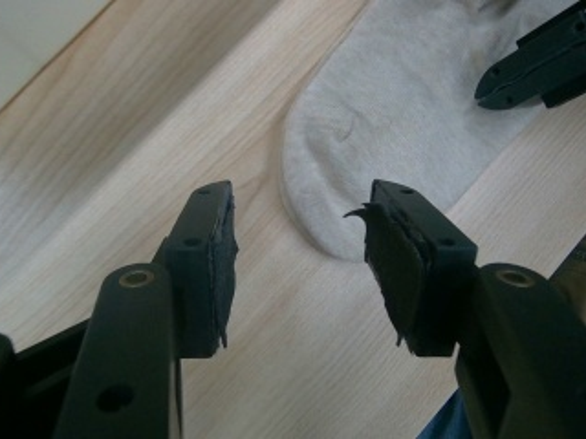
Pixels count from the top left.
How much distance separates the camera from the spot at (204, 50), in millimetres? Return JSON.
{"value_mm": 154}
How far into the scene is the spot at (233, 39), counting from the camera, in millimetres? Return JSON.
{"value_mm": 156}
Length of the straight line joining the sock @ (396, 110) and the spot at (271, 134), in millimetres? Return JSON.
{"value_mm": 54}
Camera distance of the sock @ (396, 110), in millimetres? Return JSON.
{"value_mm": 169}
Which lies at the greater depth: the spot at (431, 339) or the spot at (467, 156)? Return JSON.
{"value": "spot at (467, 156)"}
Checking: how far is the spot at (90, 72) from my camera right now, in millimetres? Return JSON.
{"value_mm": 146}
camera to the spot at (326, 105) distance pls
Answer in millimetres. Return JSON.
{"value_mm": 163}
